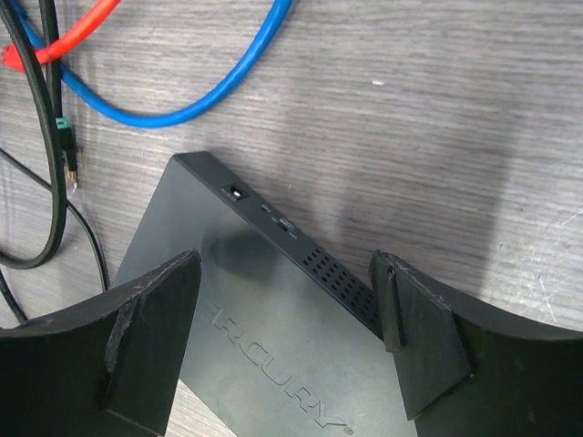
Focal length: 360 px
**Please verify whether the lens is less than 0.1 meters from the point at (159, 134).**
no

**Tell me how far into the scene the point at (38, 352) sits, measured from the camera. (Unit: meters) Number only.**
0.06

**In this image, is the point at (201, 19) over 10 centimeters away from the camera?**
yes

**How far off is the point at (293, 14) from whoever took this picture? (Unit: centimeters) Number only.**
14

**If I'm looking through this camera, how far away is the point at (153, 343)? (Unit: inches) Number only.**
4

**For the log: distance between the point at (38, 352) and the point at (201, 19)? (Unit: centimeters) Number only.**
15

